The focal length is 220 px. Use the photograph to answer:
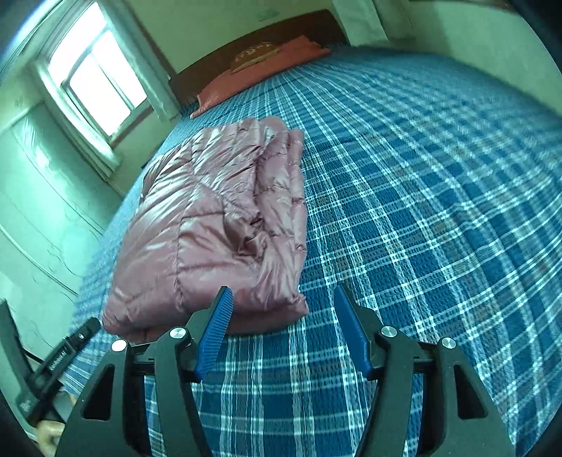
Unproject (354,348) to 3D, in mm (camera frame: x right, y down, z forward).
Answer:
(28, 45, 73)

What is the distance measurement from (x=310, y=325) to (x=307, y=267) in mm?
57

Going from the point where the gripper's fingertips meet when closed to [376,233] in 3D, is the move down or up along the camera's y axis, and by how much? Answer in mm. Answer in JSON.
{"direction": "up", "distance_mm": 38}

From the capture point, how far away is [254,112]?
580 mm

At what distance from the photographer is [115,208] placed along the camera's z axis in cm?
193.5

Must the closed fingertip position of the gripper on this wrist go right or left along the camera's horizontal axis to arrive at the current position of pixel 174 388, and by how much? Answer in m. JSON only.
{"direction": "left", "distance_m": 0.033}

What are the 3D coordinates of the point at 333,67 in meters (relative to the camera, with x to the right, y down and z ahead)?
(0.203, -0.687, 0.668)

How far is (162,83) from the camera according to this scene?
1.235 m

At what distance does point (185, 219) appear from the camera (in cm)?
21.3

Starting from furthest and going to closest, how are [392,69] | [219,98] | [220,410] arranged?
[219,98], [392,69], [220,410]

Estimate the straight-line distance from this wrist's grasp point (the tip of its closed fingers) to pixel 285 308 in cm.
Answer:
4.2

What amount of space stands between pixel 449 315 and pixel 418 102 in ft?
1.292

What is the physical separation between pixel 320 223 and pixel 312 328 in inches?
4.36

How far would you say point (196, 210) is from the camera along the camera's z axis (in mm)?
219

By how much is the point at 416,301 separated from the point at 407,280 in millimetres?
21

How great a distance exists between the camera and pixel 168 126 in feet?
5.222

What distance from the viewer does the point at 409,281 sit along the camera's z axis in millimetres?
153

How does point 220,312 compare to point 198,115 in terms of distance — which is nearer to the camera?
point 220,312

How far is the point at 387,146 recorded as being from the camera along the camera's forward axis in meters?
0.259

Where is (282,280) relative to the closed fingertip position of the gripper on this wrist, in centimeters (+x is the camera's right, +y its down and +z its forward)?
(-0.2, -0.2, 3.5)

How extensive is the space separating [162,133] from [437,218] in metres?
2.159

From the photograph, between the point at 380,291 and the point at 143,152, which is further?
the point at 143,152

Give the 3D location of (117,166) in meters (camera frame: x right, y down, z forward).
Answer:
(-1.802, -0.751, 1.737)

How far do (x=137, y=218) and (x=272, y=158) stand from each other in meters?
0.214

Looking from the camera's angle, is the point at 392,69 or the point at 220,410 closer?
the point at 220,410

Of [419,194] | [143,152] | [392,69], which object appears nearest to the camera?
[419,194]

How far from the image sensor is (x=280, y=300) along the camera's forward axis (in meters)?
0.161
